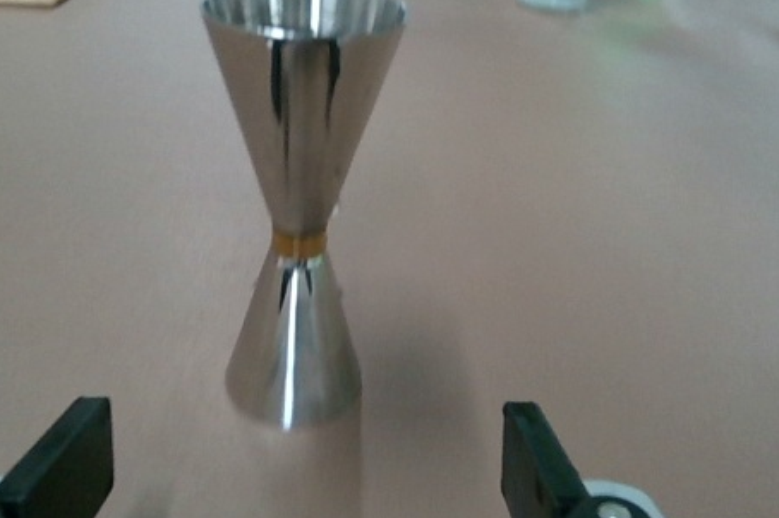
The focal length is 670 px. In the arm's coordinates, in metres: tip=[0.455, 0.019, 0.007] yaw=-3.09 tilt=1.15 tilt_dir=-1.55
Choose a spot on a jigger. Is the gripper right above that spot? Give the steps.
Jigger: at (297, 240)
Going straight down, the gripper lands at: (309, 462)
Error right in the image ≈ -0.006 m
Error up in the image ≈ 0.026 m
Image right, in the arm's axes = (cos(yaw), sin(yaw)) = (cos(-3.09), sin(-3.09)) = (-0.999, -0.052)
Image up, in the arm's axes = (-sin(yaw), cos(yaw)) = (0.052, -0.999)
Move = error right × image right + error up × image up = -0.006 × (-0.999, -0.052) + 0.026 × (0.052, -0.999) = (0.007, -0.026) m
Goal = tip + move = (0.455, 0.019) + (0.007, -0.026) = (0.462, -0.007) m
Distance to move = √(0.007² + (-0.026)²) = 0.027 m
Lined up (within 0.02 m)? 0.027 ≥ 0.02, so no
